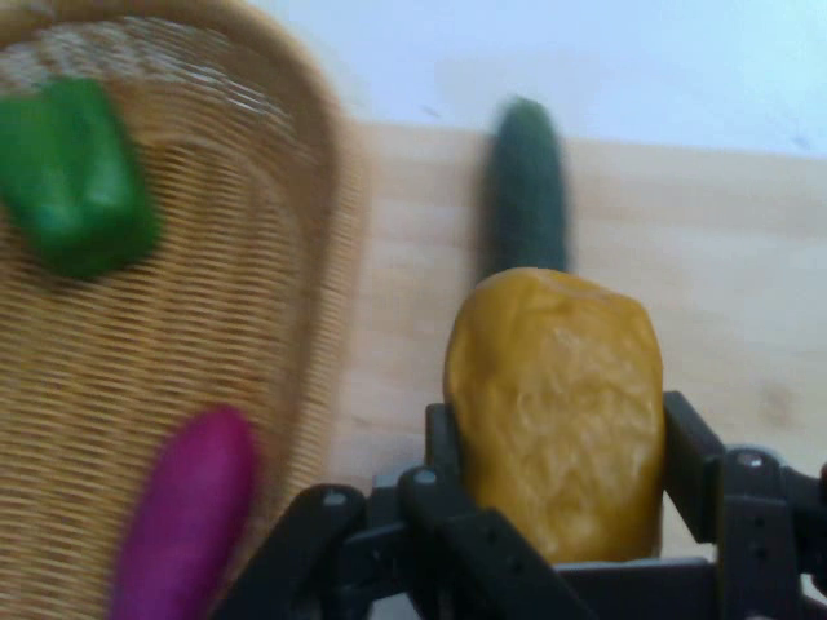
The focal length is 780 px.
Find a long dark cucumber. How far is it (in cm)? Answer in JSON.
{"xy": [527, 189], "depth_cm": 37.3}
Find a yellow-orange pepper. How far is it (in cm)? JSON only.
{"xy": [554, 406], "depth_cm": 16.2}
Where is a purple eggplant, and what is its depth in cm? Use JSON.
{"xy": [189, 516], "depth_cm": 29.8}
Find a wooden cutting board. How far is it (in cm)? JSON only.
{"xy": [724, 257], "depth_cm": 36.8}
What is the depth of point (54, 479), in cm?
35.5
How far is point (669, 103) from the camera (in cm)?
40.6
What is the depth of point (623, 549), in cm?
15.5
